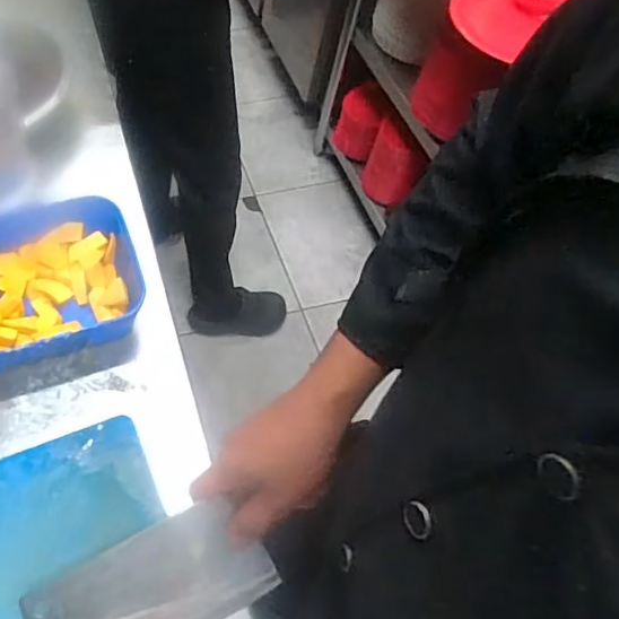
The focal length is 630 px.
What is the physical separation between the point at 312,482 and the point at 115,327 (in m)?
0.284

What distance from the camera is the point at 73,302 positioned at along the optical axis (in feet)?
2.237

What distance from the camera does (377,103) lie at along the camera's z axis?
5.377ft

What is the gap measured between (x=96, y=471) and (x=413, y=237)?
357 mm

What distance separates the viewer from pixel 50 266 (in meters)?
0.682

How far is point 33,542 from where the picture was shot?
55.2 cm

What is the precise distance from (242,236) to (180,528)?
4.325ft

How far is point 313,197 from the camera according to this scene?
1.960 metres

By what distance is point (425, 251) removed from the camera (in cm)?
47.2

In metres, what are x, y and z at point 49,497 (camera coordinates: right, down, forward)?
(-0.239, 0.168, 0.568)

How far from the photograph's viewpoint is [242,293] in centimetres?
161.5

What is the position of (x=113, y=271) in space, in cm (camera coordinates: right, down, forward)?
(-22.3, -4.5, 68.5)

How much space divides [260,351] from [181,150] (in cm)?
55.0

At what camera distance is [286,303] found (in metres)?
1.692

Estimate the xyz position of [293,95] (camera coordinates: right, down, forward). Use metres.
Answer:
(-0.064, -0.772, 2.190)

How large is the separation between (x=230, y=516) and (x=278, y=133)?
1725 mm

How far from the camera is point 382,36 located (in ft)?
4.478

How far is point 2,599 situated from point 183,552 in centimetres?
16.3
